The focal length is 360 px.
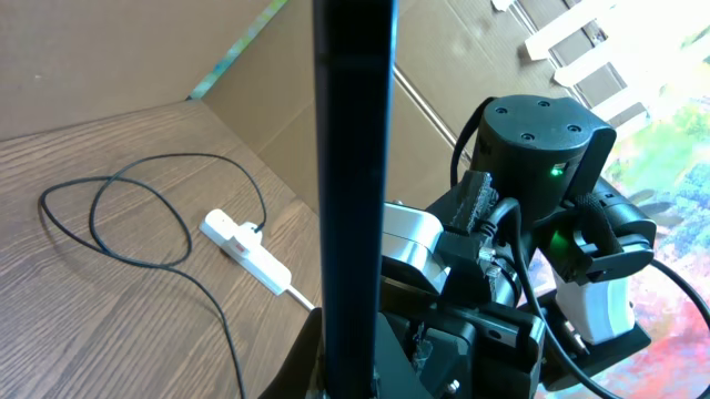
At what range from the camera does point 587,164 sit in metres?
0.208

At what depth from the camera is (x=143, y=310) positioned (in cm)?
48.2

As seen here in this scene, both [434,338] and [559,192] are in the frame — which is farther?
[559,192]

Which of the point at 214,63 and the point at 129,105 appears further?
the point at 214,63

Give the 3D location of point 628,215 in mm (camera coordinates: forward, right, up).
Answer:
(235, 180, -10)

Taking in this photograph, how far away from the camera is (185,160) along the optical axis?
30.02 inches

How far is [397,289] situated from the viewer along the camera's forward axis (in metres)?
0.195

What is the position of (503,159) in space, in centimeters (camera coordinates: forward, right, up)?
(19.1, 7.8, 2.2)

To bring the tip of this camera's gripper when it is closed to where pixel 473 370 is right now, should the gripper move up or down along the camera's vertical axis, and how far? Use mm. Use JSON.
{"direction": "down", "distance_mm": 50}

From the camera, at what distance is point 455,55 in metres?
0.905

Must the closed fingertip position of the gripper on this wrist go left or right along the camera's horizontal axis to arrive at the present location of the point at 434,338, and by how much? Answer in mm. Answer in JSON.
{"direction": "right", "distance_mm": 38}

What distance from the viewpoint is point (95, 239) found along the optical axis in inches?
19.36

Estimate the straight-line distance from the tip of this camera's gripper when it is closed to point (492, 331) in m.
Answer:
0.107

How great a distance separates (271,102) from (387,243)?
0.934 m

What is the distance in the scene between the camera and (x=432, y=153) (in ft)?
3.262

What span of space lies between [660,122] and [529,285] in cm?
100.6

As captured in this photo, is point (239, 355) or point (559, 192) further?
point (239, 355)

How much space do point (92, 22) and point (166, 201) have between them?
0.297 metres

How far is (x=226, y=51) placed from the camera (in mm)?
886

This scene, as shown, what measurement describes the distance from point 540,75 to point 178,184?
0.882 m

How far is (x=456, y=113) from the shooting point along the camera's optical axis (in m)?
0.952

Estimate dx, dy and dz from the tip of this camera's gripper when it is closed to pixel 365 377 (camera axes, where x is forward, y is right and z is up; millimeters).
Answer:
(-28, 3, 0)

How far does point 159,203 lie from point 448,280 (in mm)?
594

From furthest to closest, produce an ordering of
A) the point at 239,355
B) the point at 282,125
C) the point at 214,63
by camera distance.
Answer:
the point at 282,125
the point at 214,63
the point at 239,355

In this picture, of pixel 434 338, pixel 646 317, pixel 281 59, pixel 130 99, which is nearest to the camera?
pixel 434 338

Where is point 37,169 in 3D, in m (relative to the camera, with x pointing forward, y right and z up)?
(0.493, -0.441, 0.043)

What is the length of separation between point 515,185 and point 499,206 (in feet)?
0.148
